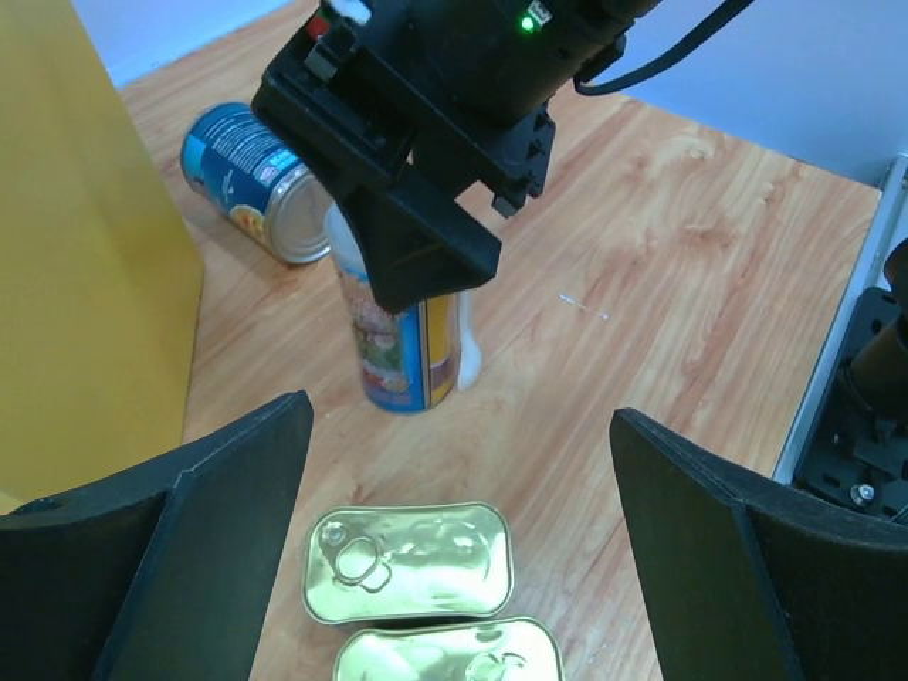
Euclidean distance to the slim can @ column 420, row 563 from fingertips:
5.9 inches.
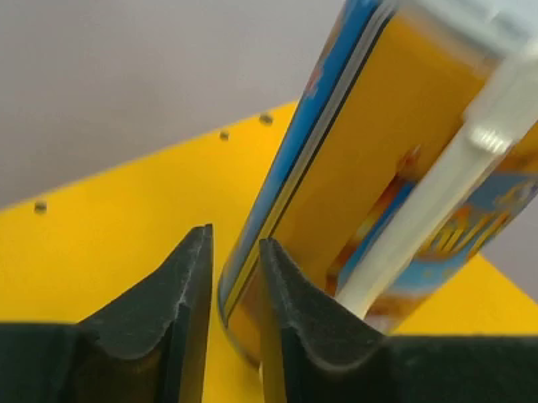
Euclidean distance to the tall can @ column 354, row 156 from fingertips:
1.8 inches.
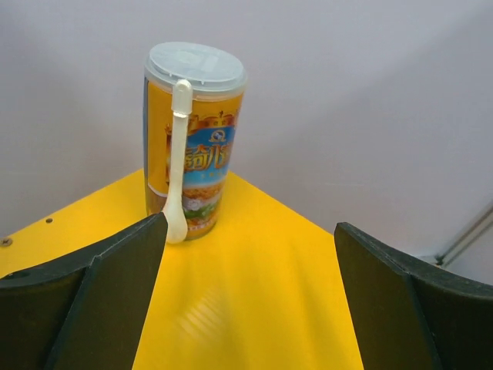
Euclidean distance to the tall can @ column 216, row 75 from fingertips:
3.7 inches.
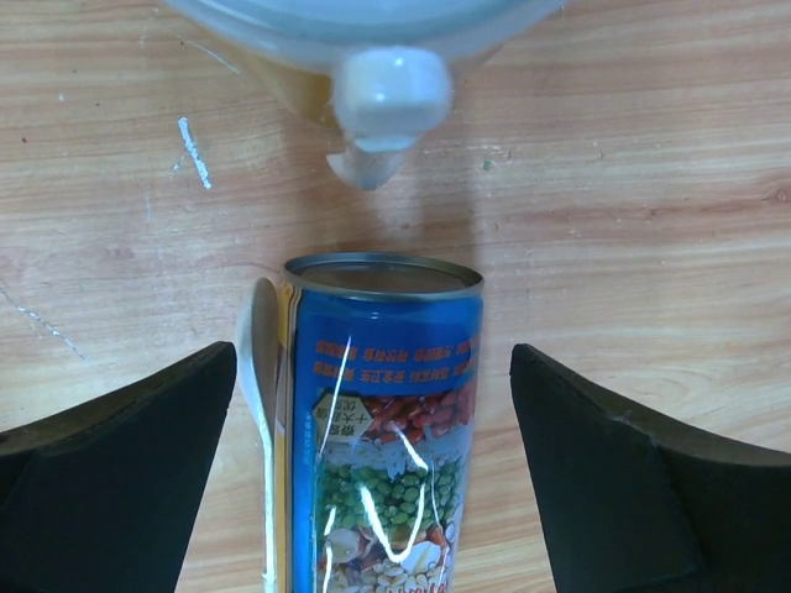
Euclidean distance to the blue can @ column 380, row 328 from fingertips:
1.0 inches.
